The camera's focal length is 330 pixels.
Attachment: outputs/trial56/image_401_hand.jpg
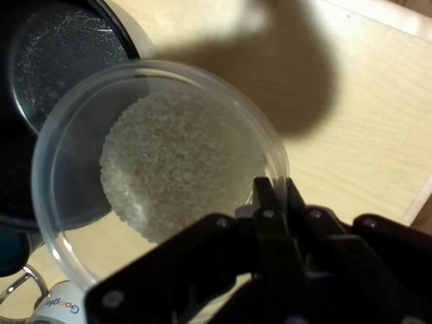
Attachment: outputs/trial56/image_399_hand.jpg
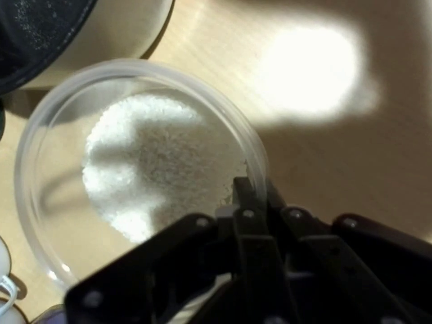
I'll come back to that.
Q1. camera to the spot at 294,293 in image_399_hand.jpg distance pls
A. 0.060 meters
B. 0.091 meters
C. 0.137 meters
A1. B

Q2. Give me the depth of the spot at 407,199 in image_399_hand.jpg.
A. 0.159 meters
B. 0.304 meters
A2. B

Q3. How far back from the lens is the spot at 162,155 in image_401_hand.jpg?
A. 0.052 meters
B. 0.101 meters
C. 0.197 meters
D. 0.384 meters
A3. C

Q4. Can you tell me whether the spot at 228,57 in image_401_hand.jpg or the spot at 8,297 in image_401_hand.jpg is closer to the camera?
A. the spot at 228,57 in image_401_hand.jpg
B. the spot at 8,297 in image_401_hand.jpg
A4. A

